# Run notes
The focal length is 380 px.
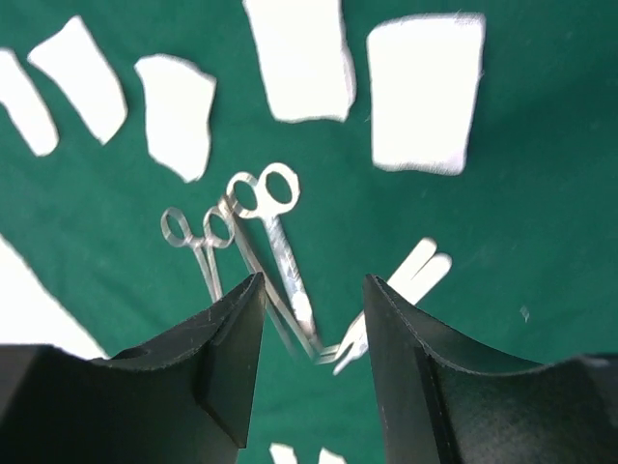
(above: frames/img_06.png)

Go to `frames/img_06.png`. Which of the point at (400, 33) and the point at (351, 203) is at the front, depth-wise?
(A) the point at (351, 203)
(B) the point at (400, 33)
(B)
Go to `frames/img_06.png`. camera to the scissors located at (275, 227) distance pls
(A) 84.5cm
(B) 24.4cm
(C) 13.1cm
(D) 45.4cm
(B)
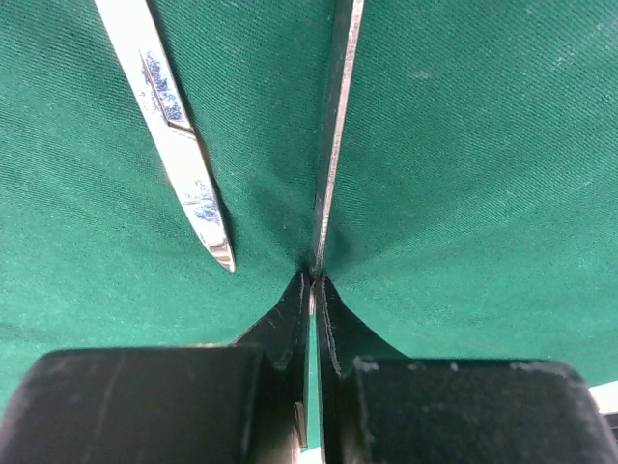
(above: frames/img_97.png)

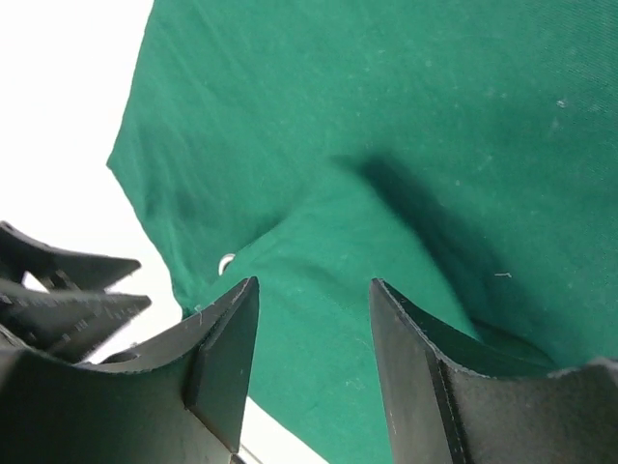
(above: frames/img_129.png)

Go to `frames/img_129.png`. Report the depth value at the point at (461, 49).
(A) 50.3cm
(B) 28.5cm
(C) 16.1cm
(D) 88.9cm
(C)
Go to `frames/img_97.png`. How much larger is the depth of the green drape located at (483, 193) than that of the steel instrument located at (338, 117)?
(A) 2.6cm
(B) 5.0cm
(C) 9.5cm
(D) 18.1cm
(A)
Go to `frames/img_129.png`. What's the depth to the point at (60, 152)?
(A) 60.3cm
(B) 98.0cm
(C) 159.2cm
(A)
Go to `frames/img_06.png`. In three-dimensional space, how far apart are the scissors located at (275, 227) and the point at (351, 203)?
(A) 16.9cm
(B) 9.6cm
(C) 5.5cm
(C)
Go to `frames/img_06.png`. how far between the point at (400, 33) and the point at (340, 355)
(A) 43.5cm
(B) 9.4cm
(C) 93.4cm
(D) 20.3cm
(D)
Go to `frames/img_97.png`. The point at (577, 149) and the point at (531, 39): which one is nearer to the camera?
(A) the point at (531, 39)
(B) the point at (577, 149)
(A)
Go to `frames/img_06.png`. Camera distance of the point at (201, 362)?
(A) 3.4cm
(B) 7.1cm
(B)
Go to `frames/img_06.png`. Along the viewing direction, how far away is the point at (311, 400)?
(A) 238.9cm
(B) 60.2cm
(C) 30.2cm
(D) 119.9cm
(C)
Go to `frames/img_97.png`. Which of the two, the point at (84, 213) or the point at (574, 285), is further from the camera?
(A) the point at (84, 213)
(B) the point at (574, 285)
(B)
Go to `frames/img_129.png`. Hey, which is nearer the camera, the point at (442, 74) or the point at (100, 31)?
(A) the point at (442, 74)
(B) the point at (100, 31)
(A)
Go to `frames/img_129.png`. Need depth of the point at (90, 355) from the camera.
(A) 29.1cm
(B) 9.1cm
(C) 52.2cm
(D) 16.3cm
(A)
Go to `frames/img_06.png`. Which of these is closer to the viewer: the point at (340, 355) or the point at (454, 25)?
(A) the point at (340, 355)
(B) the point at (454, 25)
(B)
